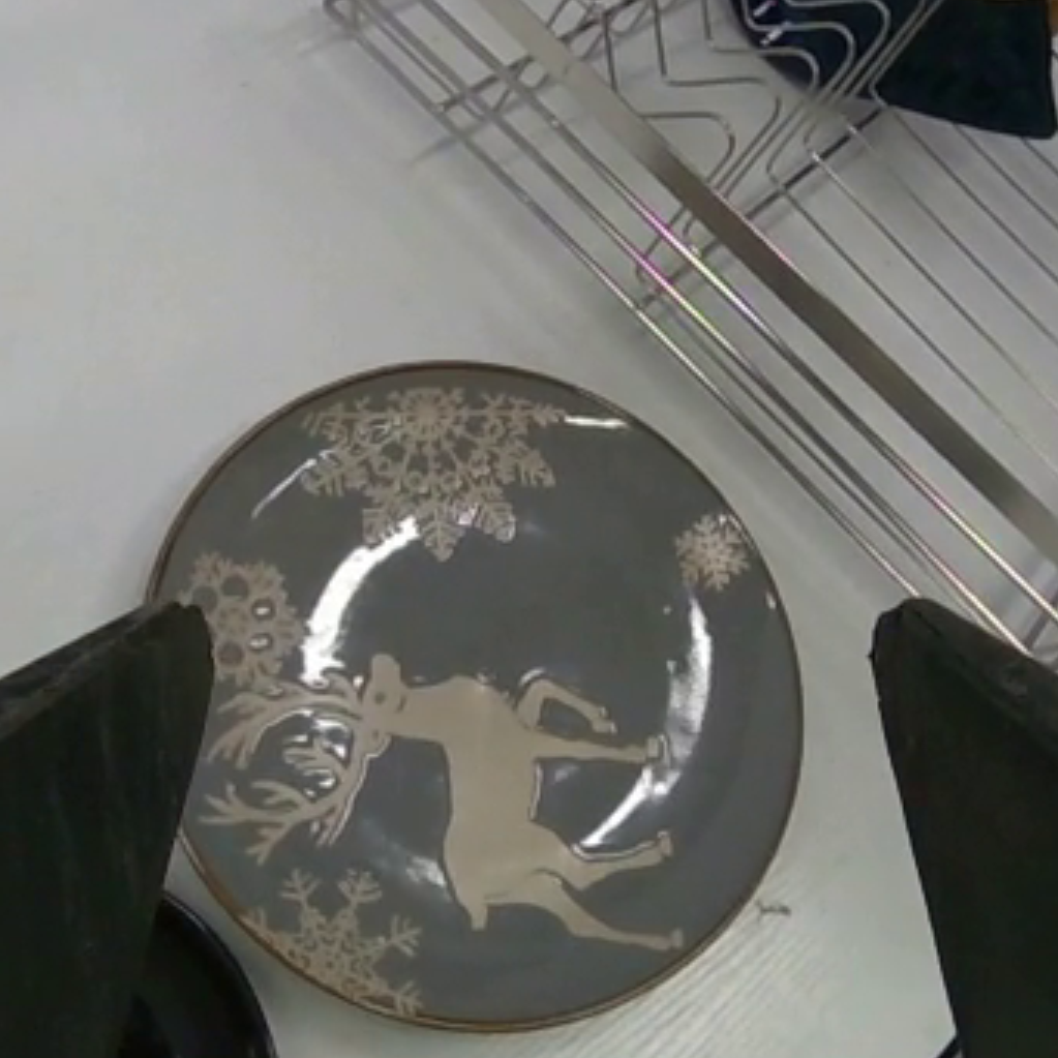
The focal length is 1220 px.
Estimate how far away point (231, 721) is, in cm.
34.9
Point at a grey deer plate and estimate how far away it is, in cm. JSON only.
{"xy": [501, 761], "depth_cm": 37.9}
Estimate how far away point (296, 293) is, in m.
0.43
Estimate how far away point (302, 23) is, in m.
0.49
